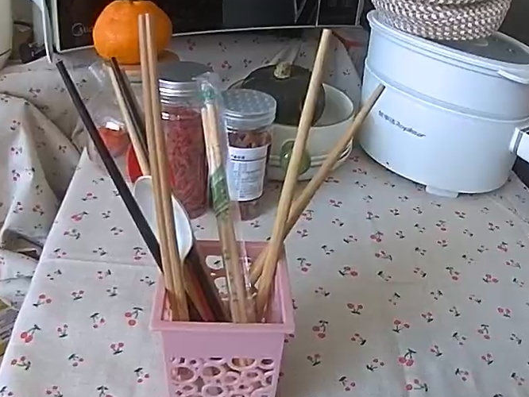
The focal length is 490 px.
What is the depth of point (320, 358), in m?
0.37
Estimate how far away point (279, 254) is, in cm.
29.8
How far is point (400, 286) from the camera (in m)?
0.44
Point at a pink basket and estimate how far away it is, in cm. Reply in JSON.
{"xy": [222, 366], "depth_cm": 27.9}
